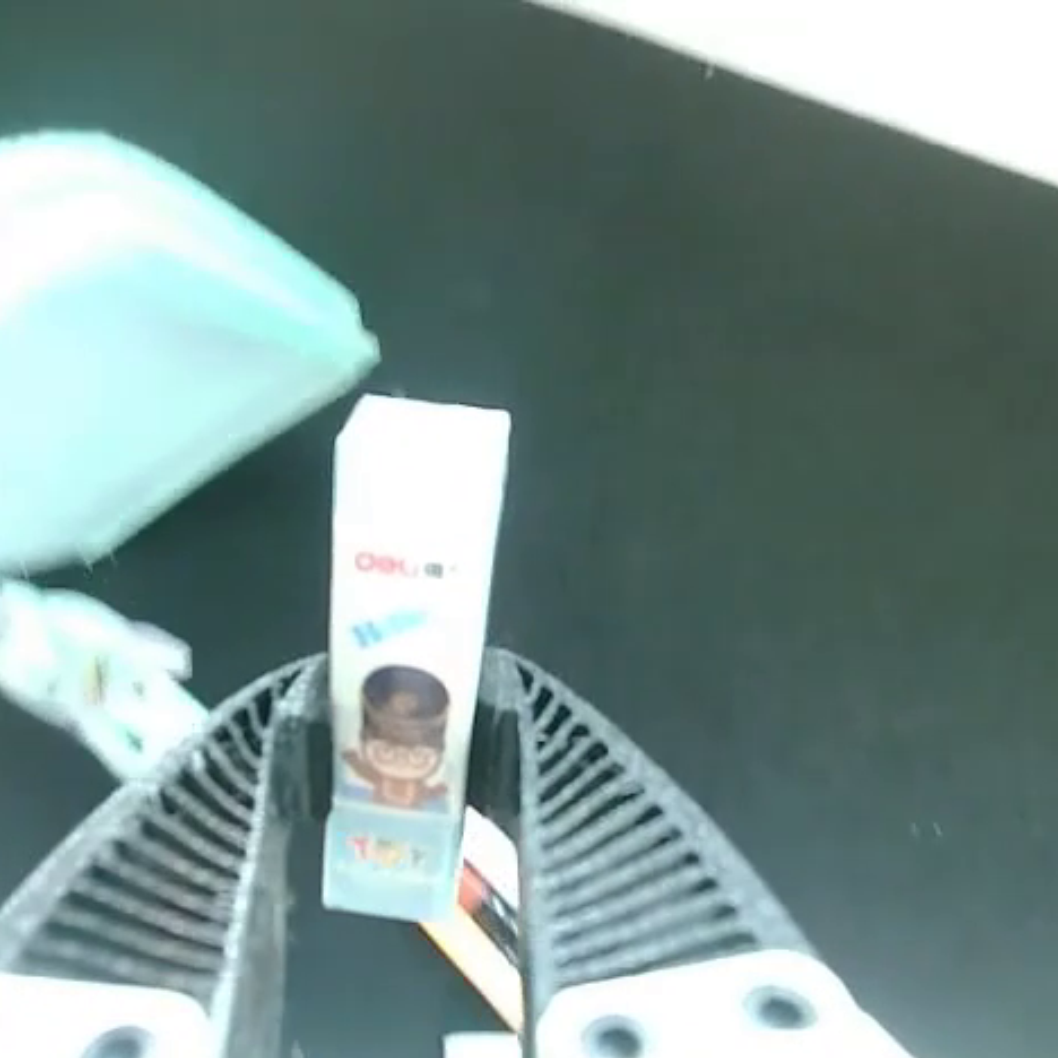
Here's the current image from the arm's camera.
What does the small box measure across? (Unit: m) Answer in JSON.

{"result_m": 0.018}

